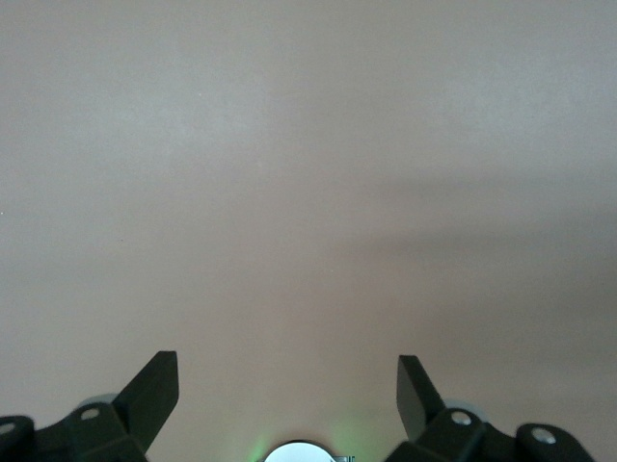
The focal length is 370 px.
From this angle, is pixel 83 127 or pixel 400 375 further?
pixel 83 127

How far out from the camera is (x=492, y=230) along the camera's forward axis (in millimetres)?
614

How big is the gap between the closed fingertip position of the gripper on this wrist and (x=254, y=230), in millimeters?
463

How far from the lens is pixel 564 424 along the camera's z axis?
2.286 feet

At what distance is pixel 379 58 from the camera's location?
55.4cm

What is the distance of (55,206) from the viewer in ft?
1.989

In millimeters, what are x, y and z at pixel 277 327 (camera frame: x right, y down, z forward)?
(-60, 162, 654)

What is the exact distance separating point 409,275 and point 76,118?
1.931ft

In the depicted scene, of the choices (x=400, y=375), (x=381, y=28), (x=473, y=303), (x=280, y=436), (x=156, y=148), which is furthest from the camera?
(x=280, y=436)

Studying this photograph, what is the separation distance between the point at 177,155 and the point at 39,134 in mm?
219

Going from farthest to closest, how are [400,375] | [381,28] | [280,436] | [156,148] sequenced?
1. [280,436]
2. [156,148]
3. [381,28]
4. [400,375]

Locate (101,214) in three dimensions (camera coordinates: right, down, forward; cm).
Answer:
(-34.4, -3.5, 60.9)

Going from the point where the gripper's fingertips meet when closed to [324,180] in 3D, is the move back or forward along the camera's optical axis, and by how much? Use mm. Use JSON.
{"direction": "forward", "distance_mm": 432}

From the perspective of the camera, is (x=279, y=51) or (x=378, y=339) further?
(x=378, y=339)

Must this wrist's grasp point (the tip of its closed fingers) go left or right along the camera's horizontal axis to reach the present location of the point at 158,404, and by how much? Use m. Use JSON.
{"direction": "left", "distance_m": 0.044}

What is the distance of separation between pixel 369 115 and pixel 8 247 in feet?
2.083

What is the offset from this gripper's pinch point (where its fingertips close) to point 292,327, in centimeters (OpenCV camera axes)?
(-2.3, 10.0, 48.9)

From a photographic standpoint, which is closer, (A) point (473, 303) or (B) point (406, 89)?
(B) point (406, 89)

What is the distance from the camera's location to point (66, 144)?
58.4 cm

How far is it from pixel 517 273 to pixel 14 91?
0.853 metres

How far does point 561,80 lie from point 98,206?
29.59 inches

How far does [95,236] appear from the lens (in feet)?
2.026

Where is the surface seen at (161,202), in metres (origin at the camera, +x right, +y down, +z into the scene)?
(-0.243, -0.053, 0.604)

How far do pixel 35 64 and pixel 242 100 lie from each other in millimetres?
314

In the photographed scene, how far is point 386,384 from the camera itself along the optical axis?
679 millimetres

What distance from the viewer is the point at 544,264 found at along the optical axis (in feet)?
2.057

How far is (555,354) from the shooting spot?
664 mm
